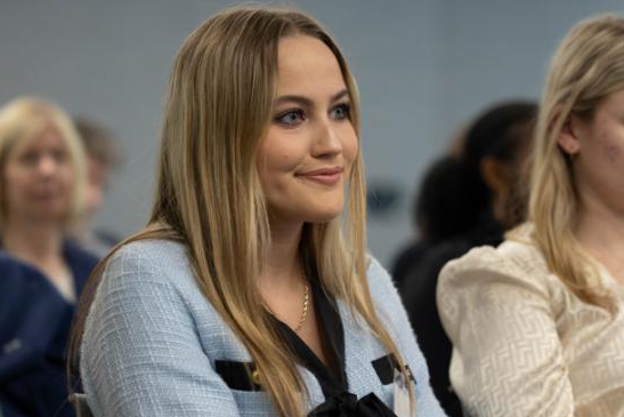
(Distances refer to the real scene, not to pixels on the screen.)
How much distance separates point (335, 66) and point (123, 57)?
33.8 ft

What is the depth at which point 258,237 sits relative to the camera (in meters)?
4.13

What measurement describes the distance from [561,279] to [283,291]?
84 centimetres

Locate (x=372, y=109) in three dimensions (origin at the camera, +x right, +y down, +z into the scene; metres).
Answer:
(0.39, -0.65, 15.91)

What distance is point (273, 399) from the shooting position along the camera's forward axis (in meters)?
3.83

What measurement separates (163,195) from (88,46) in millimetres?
10216

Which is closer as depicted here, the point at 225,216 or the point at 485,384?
the point at 225,216

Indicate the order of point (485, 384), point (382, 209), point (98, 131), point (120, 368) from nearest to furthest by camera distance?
point (120, 368) → point (485, 384) → point (98, 131) → point (382, 209)

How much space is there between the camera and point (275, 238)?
4282 millimetres

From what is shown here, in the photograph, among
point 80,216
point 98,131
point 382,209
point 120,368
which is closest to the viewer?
point 120,368

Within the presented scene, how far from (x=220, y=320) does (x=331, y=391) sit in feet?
0.76

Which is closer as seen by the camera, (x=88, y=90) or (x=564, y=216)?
(x=564, y=216)

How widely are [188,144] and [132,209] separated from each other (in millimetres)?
10401

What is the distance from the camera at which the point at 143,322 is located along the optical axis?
3.77 metres

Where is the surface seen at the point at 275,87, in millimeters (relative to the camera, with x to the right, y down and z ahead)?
(-60, -200, 4022)

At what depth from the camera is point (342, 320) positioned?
429cm

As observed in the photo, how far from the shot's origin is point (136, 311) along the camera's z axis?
380 cm

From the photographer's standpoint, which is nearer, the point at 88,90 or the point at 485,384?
the point at 485,384

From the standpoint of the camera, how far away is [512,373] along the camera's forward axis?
15.3ft

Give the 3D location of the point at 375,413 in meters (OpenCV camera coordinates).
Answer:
(0.10, 0.33, 3.98)

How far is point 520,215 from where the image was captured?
6423mm

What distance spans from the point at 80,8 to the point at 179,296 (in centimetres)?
1055

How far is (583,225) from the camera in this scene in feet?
17.3
